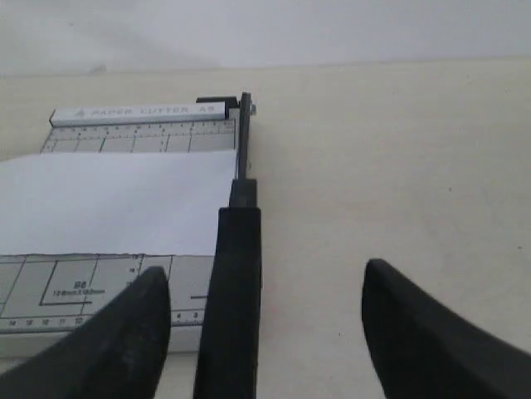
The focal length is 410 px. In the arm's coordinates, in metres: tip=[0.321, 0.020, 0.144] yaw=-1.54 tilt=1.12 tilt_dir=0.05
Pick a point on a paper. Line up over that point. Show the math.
Paper: pixel (153, 204)
Spot straight below the gripper: below the picture
Error right in the picture: about -0.089 m
Error up in the picture: about 0.148 m
Picture right, in the arm's axes = (cos(yaw), sin(yaw)) = (cos(-1.54), sin(-1.54)) = (0.031, -1.000)
Picture up, in the arm's axes = (-sin(yaw), cos(yaw)) = (1.000, 0.031)
Move = error right * picture right + error up * picture up = -0.089 * (0.031, -1.000) + 0.148 * (1.000, 0.031) = (0.145, 0.094) m
Goal = tip + move = (0.321, 0.020) + (0.145, 0.094) = (0.466, 0.114) m
Distance to move = sqrt(0.145^2 + 0.094^2) = 0.173 m
Lined up already (within 0.02 m)? 0.173 >= 0.02, so no
